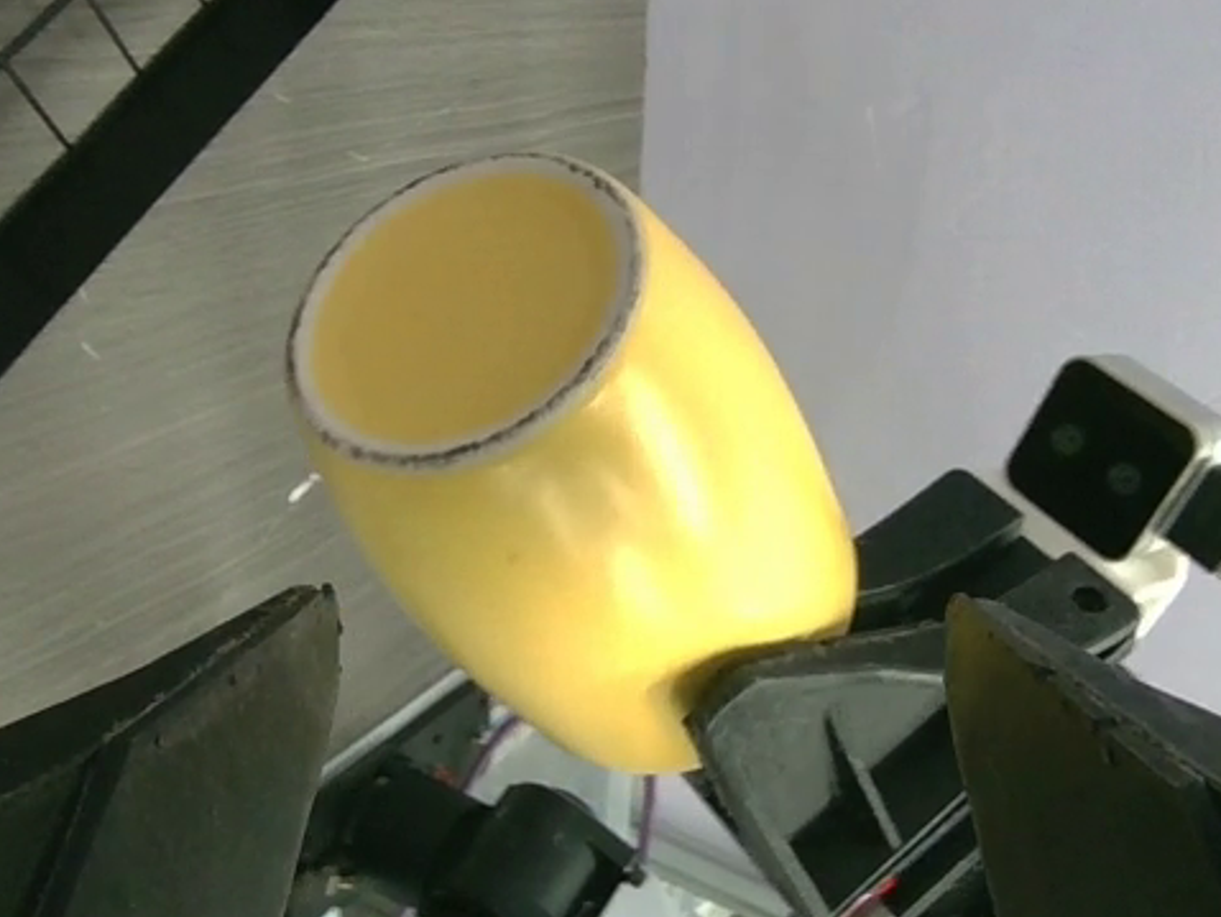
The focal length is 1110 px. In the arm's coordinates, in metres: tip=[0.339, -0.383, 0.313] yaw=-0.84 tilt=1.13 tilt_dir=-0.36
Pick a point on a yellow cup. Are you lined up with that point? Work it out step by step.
Yellow cup: at (555, 427)
Spot straight below the gripper: (532, 574)
Offset right in the image ≈ 0.000 m
Offset up in the image ≈ 0.024 m
Image right, in the arm's axes = (cos(yaw), sin(yaw)) = (cos(-0.84), sin(-0.84)) = (0.667, -0.745)
Image up, in the arm's axes = (-sin(yaw), cos(yaw)) = (0.745, 0.667)
Move = offset right × image right + offset up × image up = 0.000 × (0.667, -0.745) + 0.024 × (0.745, 0.667) = (0.018, 0.016) m
Goal = tip + move = (0.339, -0.383) + (0.018, 0.016) = (0.357, -0.367) m
Length of the move = √(0.018² + 0.016²) = 0.024 m
Lined up (within 0.02 m)? 0.024 ≥ 0.02, so no
